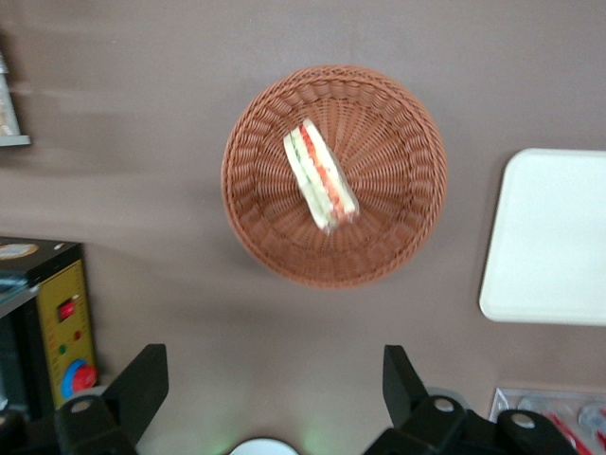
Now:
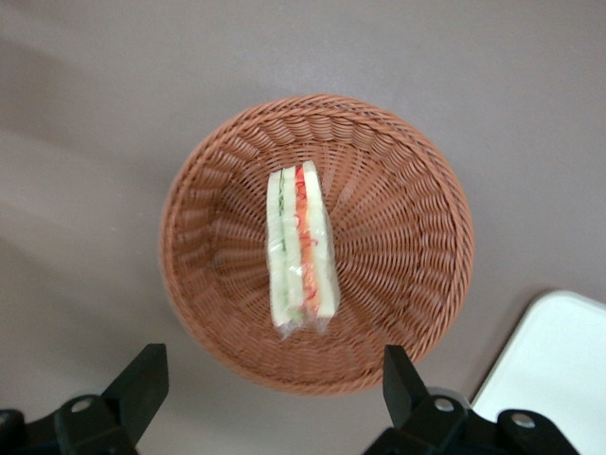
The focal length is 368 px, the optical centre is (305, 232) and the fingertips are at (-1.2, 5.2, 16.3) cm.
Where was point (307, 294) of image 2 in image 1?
[334, 202]
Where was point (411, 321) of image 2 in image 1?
[417, 208]
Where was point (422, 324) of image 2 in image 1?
[425, 207]
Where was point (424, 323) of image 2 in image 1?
[426, 205]
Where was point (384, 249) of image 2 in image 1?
[381, 164]
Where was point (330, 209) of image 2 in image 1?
[333, 147]
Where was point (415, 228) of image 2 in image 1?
[398, 141]
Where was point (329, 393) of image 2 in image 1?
[377, 277]
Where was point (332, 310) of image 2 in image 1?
[353, 207]
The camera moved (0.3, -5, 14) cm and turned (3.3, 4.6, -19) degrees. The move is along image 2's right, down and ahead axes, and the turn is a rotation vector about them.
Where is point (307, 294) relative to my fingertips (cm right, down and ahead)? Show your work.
Match in image 1: (334, 202)
Lens distortion: small
Corrected for the turn = (334, 202) rotated by (-3.3, -4.6, 19) degrees = (310, 229)
Disparity in y = 229 - 294 = -65 px
Pixels from centre = 229 - 232 = -3 px
Depth = (focal length * move down - pixels from centre * move ahead) / disparity = (368 * (-5) - (-3) * 14) / (-65) = (-1840 - (-42)) / (-65) = -1798 / (-65) = 27.7 cm
Right of the camera = (x - centre x) * depth / focal length = (307 - 305) * 27.7 / 368 = 0.2 cm
Down from the camera = (y - centre y) * depth / focal length = (294 - 232) * 27.7 / 368 = 4.7 cm
From the fingertips = (right, down, depth) - fingertips = (0.2, 4.7, 27.7) - (-1.2, 5.2, 16.3) = (1.4, -0.5, 11.4) cm
Between the fingers? no
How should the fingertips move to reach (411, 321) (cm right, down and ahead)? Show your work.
Match in image 1: (417, 208)
Lens distortion: small
Corrected for the turn = (417, 208) rotated by (-3.3, -4.6, 19) degrees = (384, 261)
Disparity in y = 261 - 321 = -60 px
Pixels from centre = 261 - 232 = 29 px
Depth = (focal length * move down - pixels from centre * move ahead) / disparity = (368 * (-5) - 29 * 14) / (-60) = (-1840 - 406) / (-60) = -2246 / (-60) = 37.4 cm
Right of the camera = (x - centre x) * depth / focal length = (411 - 305) * 37.4 / 368 = 10.8 cm
Down from the camera = (y - centre y) * depth / focal length = (321 - 232) * 37.4 / 368 = 9.0 cm
From the fingertips = (right, down, depth) - fingertips = (10.8, 9.0, 37.4) - (-1.2, 5.2, 16.3) = (12.0, 3.8, 21.1) cm
Between the fingers? no
